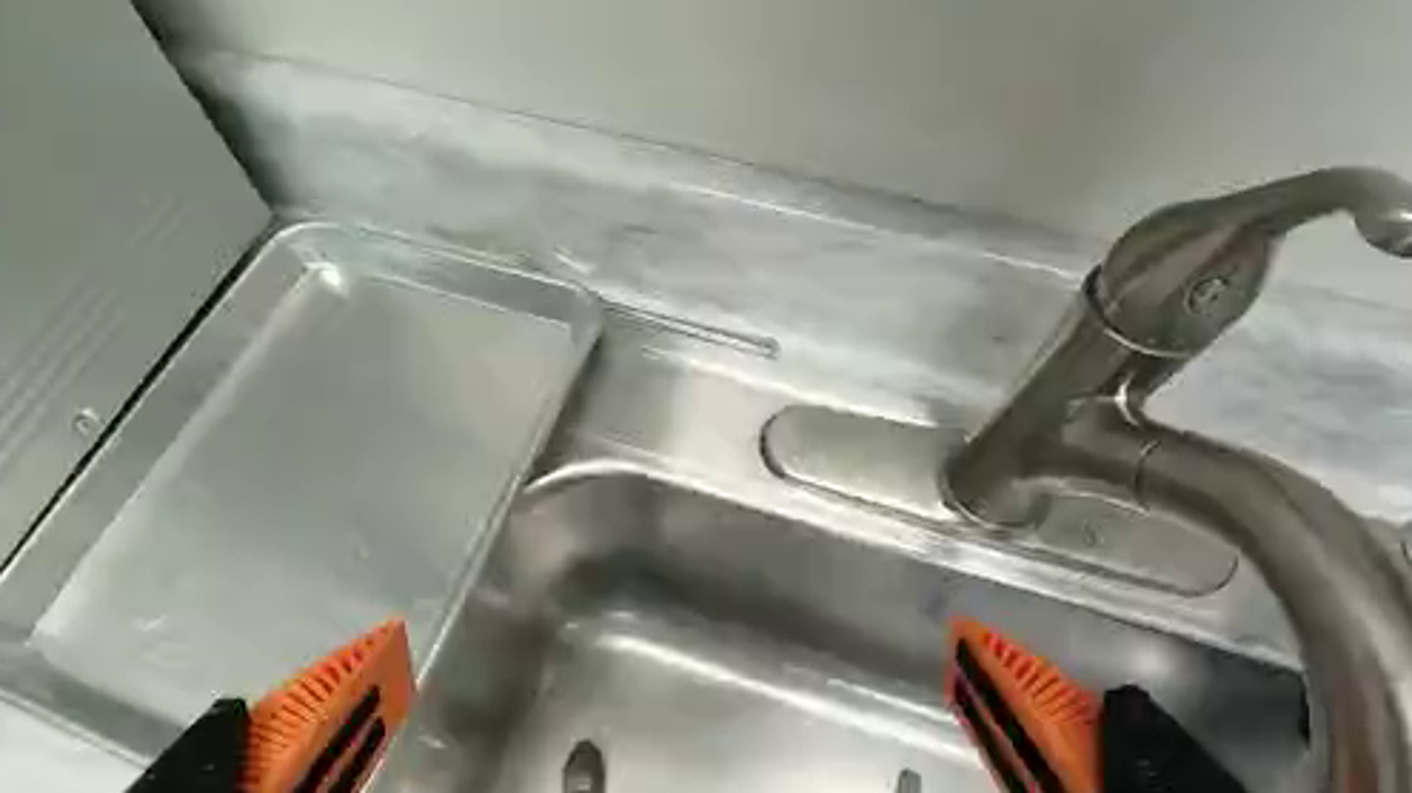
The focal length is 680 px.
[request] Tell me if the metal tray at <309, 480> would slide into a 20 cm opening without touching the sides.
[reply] no
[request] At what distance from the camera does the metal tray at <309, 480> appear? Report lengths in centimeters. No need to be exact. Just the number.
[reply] 39
